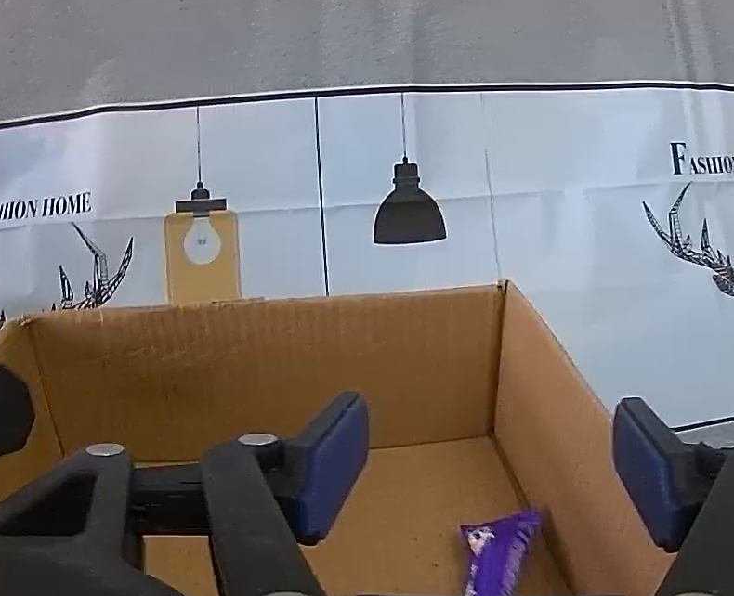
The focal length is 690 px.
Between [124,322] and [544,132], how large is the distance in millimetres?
373

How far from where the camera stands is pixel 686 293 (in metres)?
0.540

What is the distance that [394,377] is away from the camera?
386 mm

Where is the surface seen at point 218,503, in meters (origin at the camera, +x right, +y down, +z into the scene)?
(-0.019, 0.025, 0.082)

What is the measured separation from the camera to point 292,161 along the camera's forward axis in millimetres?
548

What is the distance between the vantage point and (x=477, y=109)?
0.551m

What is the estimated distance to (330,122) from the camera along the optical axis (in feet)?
1.790

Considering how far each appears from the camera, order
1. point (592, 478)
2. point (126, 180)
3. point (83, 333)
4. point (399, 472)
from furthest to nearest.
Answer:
point (126, 180) > point (399, 472) > point (83, 333) > point (592, 478)

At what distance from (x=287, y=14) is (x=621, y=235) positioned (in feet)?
1.089

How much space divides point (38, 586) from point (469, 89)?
54.0 centimetres

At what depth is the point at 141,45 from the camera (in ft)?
1.723

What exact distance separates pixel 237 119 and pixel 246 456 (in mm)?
484

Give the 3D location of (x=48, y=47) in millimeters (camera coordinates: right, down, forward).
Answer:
(-276, -201, 517)

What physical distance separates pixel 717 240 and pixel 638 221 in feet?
0.257

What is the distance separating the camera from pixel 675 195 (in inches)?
21.90

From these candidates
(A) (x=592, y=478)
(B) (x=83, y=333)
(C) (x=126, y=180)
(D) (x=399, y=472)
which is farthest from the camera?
(C) (x=126, y=180)

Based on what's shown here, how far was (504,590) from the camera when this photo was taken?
280mm

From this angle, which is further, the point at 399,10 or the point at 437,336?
the point at 399,10

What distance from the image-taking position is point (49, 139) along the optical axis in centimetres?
53.0

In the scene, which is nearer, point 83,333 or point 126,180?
point 83,333

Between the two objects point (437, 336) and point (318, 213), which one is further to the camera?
point (318, 213)

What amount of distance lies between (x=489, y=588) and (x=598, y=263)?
0.340 meters

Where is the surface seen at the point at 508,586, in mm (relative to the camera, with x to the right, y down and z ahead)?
(58, 128, 283)
